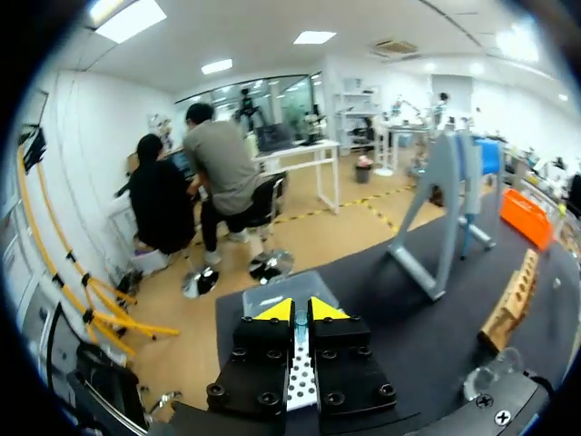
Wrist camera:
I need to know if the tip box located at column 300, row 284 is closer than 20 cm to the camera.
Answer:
No.
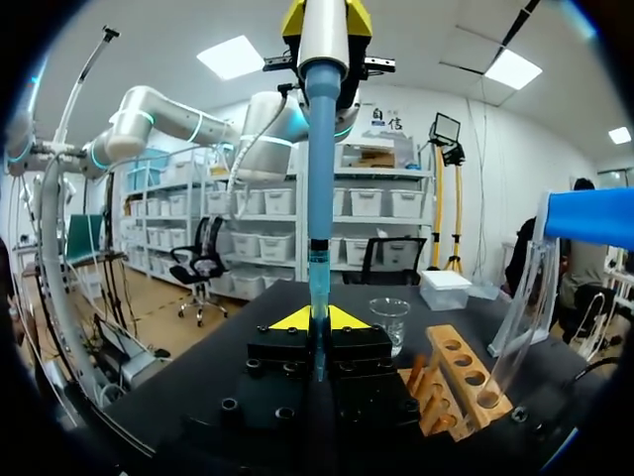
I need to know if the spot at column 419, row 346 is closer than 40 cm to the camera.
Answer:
Yes.
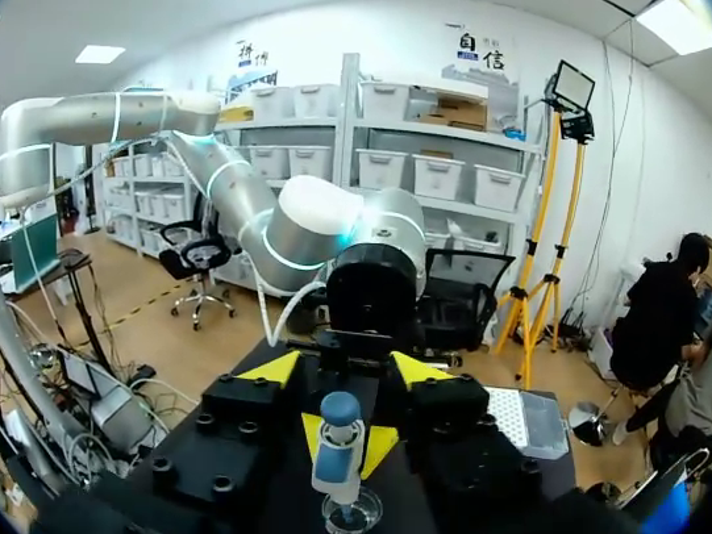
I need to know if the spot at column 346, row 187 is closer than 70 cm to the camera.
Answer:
No.
